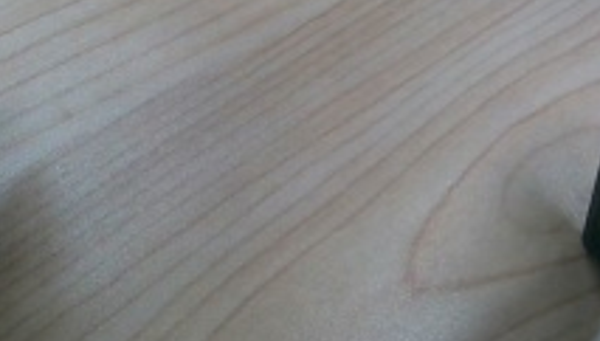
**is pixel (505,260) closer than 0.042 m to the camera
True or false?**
False.

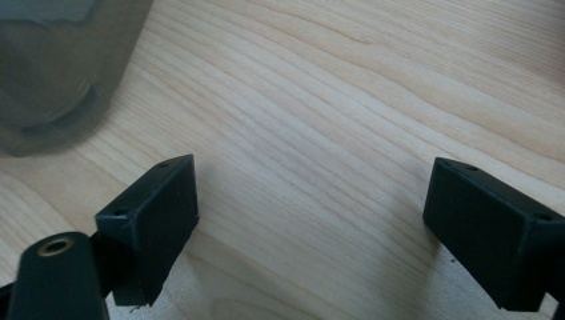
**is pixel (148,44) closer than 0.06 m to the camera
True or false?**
False.

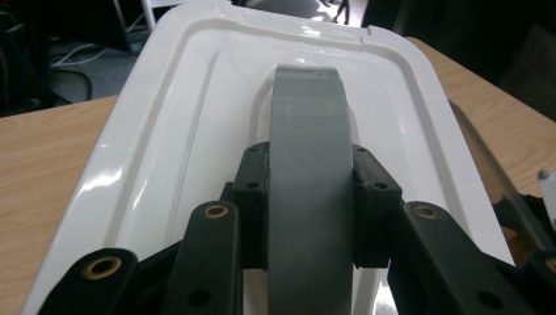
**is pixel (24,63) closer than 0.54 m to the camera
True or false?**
False.

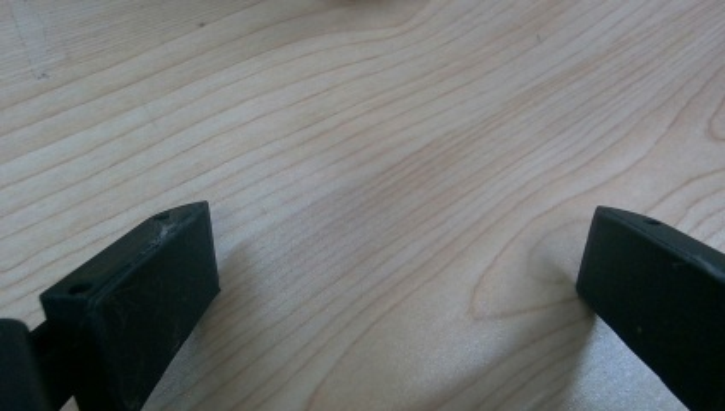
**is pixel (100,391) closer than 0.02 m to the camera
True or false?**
False.

